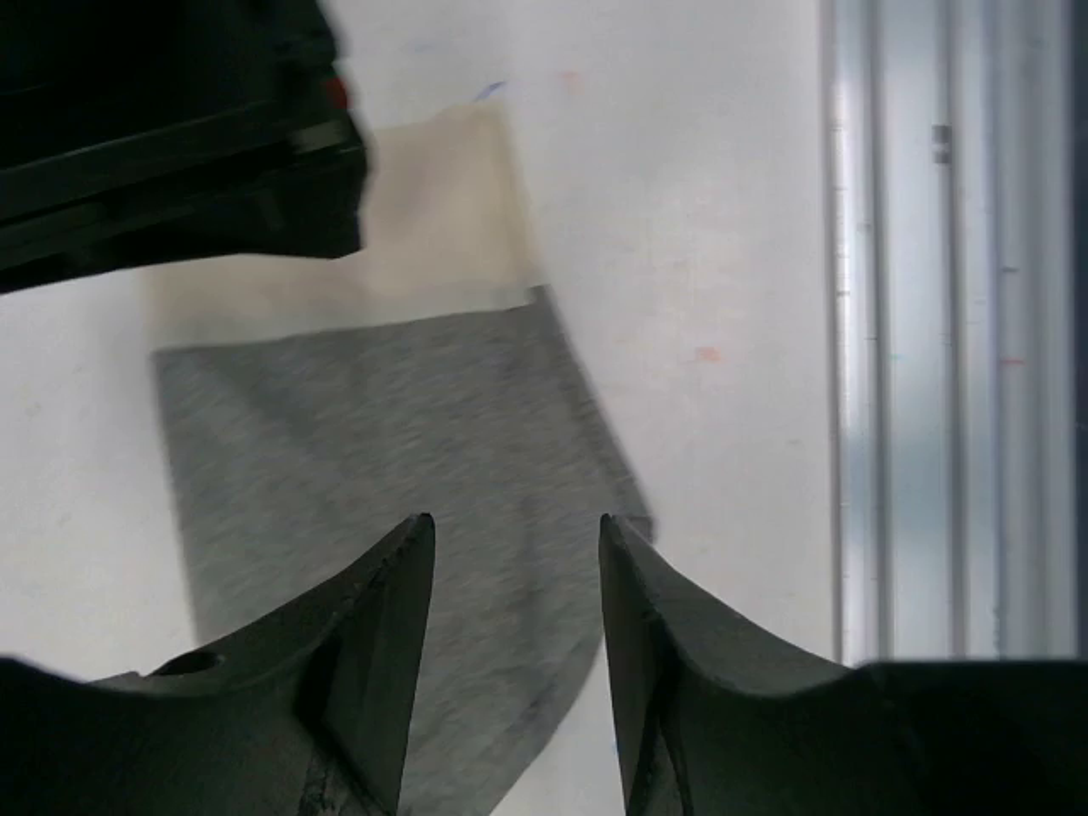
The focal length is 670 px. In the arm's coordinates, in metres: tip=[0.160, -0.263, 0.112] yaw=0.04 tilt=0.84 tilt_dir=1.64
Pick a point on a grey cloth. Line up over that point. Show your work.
Grey cloth: at (308, 441)
Going straight down, the gripper lands at: (537, 477)
Gap right in the image ≈ -0.086 m
Gap up in the image ≈ 0.013 m
Image right, in the arm's axes = (cos(yaw), sin(yaw)) = (cos(0.04), sin(0.04)) = (0.999, 0.040)
Image up, in the arm's axes = (-sin(yaw), cos(yaw)) = (-0.040, 0.999)
Move = gap right × image right + gap up × image up = -0.086 × (0.999, 0.040) + 0.013 × (-0.040, 0.999) = (-0.086, 0.010) m
Target = tip + move = (0.160, -0.263) + (-0.086, 0.010) = (0.074, -0.253) m
Distance to move = √((-0.086)² + 0.010²) = 0.087 m
Lined up to begin with (within 0.02 m)? 0.087 ≥ 0.02, so no
